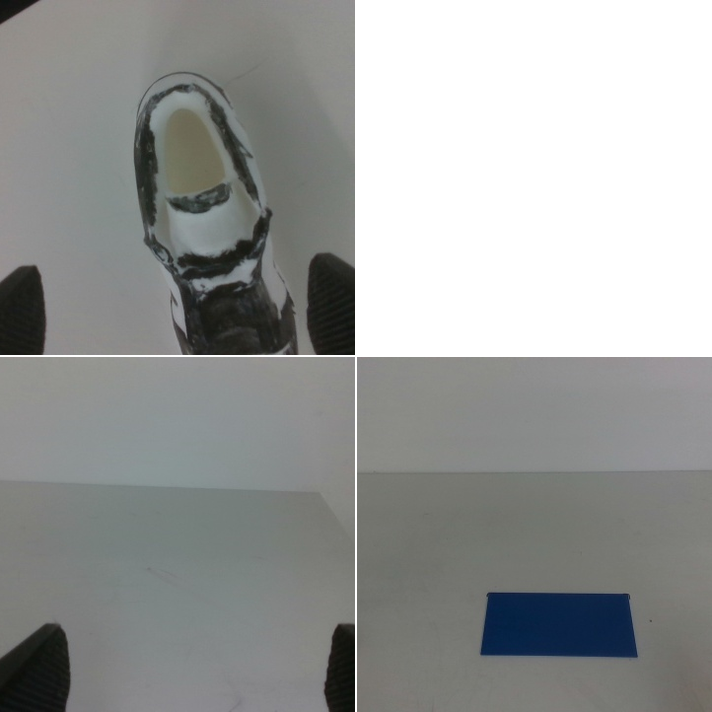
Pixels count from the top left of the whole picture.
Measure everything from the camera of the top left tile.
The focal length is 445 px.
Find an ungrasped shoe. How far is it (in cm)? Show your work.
Location: (207, 206)
Opposite edges: (144, 235), (267, 206)
Size in the image = sqrt((267 - 144)^2 + (235 - 206)^2) = 126 px
Real size: about 4.5 cm
Depth = focal length * real size / size in the image = 445 * 4.5 / 126 = 15.9 cm
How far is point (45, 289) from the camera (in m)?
0.223
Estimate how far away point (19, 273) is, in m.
0.108
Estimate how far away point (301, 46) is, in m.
0.206
